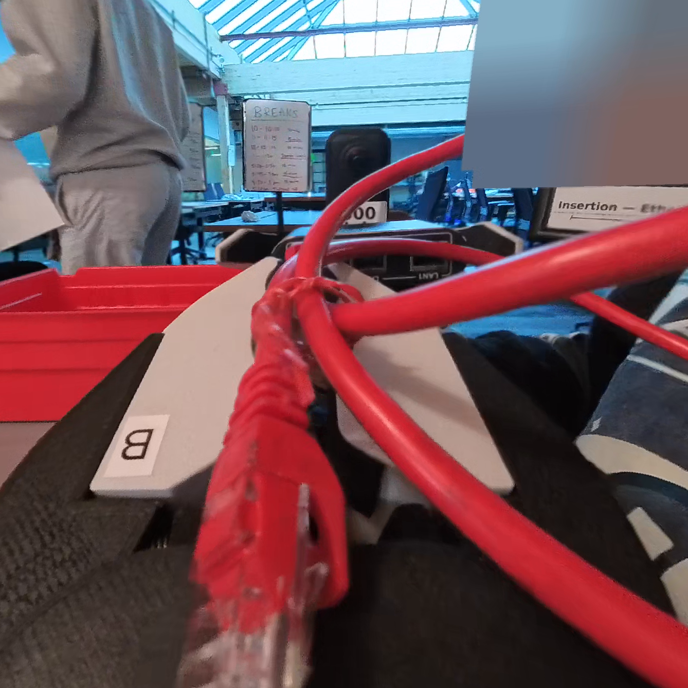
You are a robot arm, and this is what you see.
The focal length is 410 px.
The distance between the lens and the spot at (293, 310) is 8 centimetres.
The image puts the spot at (346, 348) at a depth of 7 centimetres.
Comparing the spot at (167, 248) and the spot at (56, 369), the smaller distance from the camera belongs to the spot at (56, 369).
For the spot at (355, 296) versus the spot at (47, 509), closer to the camera is the spot at (47, 509).
The estimated depth of the spot at (40, 291) from the camera is 46 centimetres.
